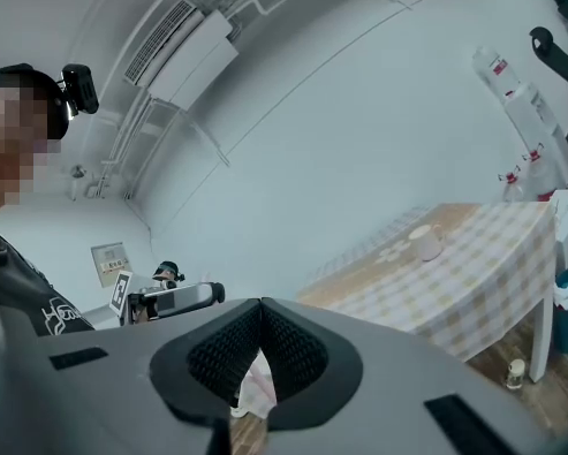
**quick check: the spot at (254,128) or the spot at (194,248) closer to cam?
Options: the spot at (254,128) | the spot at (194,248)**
the spot at (254,128)

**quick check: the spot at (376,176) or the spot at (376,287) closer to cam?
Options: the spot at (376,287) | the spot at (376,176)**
the spot at (376,287)

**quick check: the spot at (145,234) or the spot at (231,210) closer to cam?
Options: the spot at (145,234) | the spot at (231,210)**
the spot at (231,210)

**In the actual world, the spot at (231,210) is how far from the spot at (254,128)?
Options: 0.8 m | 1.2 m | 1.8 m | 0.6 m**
0.8 m

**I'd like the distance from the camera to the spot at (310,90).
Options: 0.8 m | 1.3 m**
1.3 m

